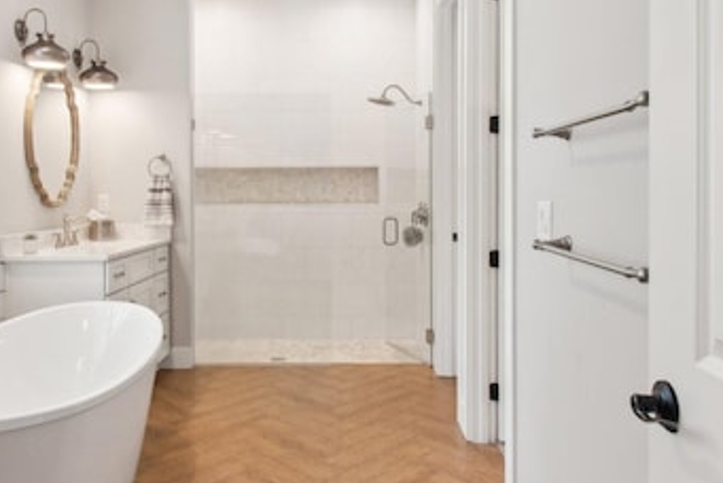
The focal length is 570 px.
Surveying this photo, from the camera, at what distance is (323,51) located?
4687 millimetres

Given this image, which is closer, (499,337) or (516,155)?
(516,155)

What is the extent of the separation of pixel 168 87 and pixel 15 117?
1.06 metres

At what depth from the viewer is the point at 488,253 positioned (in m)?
2.77

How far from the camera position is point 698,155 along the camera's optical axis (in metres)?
0.73

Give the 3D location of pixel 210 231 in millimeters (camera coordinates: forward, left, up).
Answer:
(4552, 1224, 90)

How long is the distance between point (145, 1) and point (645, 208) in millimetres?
3642

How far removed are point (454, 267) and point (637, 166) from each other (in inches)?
90.3

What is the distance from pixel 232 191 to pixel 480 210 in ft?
8.21

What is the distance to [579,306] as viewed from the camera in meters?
1.48

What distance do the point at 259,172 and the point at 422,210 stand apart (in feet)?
4.64

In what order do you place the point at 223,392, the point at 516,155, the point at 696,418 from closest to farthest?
1. the point at 696,418
2. the point at 516,155
3. the point at 223,392

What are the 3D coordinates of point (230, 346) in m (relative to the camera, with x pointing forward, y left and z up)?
(4.52, 1.04, -0.81)

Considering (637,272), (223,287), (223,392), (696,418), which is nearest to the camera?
(696,418)

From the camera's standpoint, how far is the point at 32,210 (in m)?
3.14

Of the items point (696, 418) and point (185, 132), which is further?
point (185, 132)

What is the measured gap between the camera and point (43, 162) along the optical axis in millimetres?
3240

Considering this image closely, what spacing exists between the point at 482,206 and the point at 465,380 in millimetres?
870

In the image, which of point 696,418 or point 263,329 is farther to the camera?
point 263,329

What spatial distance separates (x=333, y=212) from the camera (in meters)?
4.67

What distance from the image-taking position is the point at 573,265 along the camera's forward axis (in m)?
1.51

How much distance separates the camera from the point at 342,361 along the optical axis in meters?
4.22

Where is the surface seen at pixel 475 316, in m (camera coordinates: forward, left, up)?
(2.83, -0.54, -0.35)
